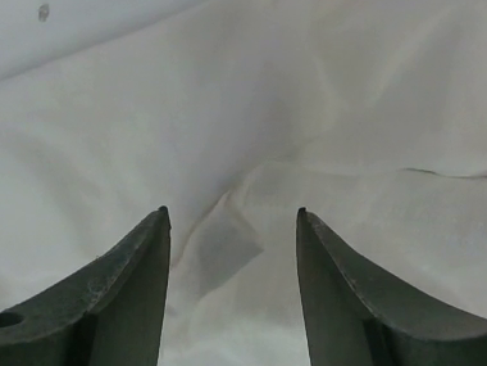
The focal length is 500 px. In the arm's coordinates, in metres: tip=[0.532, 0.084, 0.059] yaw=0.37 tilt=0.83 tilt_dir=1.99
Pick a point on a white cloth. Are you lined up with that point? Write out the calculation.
White cloth: at (399, 55)
Spot straight below the gripper: (239, 205)
Error right in the image ≈ 0.059 m
Error up in the image ≈ 0.054 m
Image right, in the arm's axes = (cos(yaw), sin(yaw)) = (cos(0.37), sin(0.37)) = (0.932, 0.362)
Image up, in the arm's axes = (-sin(yaw), cos(yaw)) = (-0.362, 0.932)
Move = error right × image right + error up × image up = 0.059 × (0.932, 0.362) + 0.054 × (-0.362, 0.932) = (0.035, 0.072) m
Target = tip + move = (0.532, 0.084) + (0.035, 0.072) = (0.567, 0.156) m
Length of the move = √(0.035² + 0.072²) = 0.080 m
Lined up (within 0.02 m)? 0.080 ≥ 0.02, so no
